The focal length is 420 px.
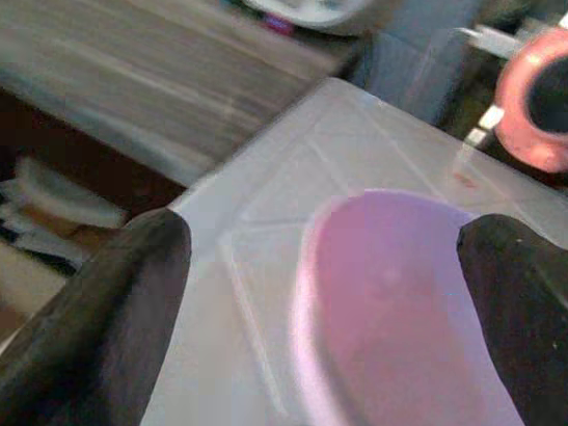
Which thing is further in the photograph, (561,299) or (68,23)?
(68,23)

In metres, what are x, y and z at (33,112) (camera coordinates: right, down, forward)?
(-0.162, -0.065, 0.274)

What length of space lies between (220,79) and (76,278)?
32.5cm

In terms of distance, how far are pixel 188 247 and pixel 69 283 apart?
0.036 metres

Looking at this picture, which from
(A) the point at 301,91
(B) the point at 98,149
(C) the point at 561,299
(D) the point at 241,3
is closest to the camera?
(C) the point at 561,299

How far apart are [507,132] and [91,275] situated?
51.6cm

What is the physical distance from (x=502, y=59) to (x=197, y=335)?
607mm

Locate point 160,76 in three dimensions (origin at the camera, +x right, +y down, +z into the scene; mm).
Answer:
(-96, -106, 327)

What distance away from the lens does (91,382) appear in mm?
58

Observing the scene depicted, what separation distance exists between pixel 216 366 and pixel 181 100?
8.36 inches

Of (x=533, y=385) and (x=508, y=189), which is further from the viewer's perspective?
(x=508, y=189)

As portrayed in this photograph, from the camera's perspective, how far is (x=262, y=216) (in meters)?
0.243

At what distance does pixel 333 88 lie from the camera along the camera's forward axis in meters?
0.478

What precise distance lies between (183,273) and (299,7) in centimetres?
55.7

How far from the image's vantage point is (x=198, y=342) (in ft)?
0.541

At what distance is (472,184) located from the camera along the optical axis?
0.414 meters

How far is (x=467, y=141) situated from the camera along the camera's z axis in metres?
0.526

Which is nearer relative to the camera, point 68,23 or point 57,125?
point 57,125

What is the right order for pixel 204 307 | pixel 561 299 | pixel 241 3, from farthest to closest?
pixel 241 3 > pixel 204 307 > pixel 561 299

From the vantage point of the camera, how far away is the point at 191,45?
40.1 cm

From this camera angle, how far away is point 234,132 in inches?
11.98

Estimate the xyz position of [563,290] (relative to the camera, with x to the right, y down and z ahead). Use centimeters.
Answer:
(4.5, 1.2, 6.6)

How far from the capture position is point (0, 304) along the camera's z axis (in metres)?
0.890
